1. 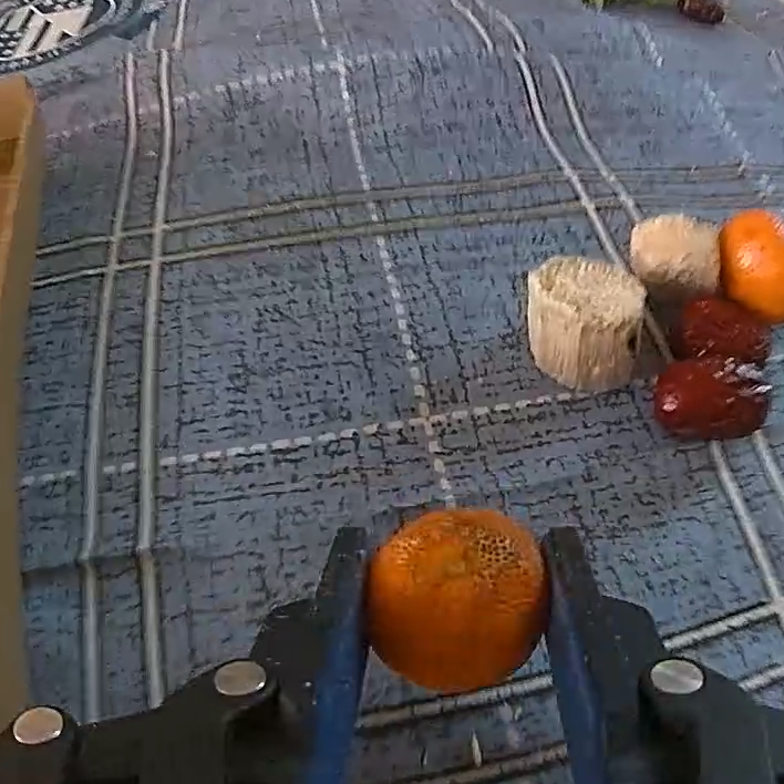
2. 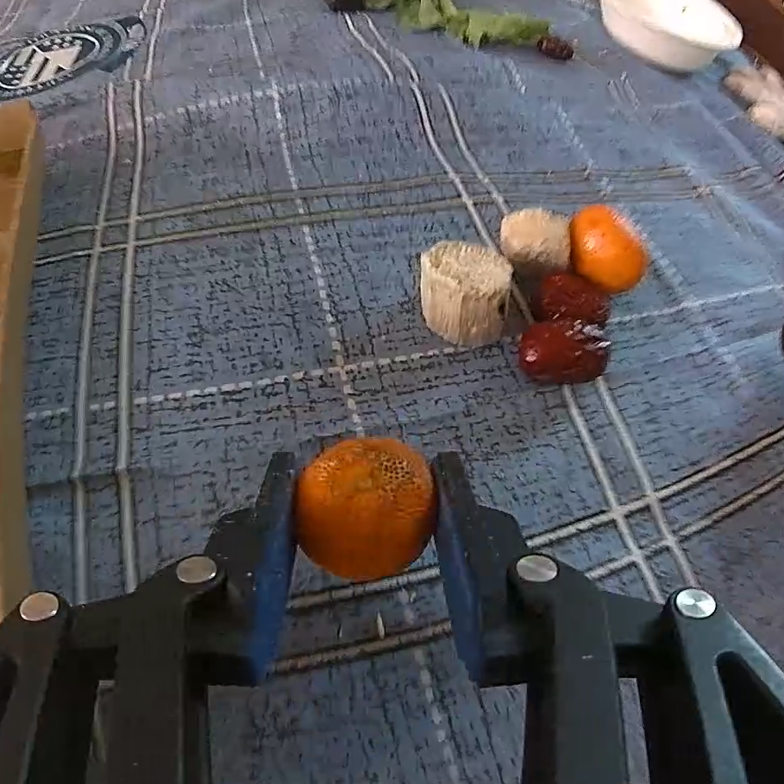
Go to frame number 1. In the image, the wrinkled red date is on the right.
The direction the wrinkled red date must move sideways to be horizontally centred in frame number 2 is left.
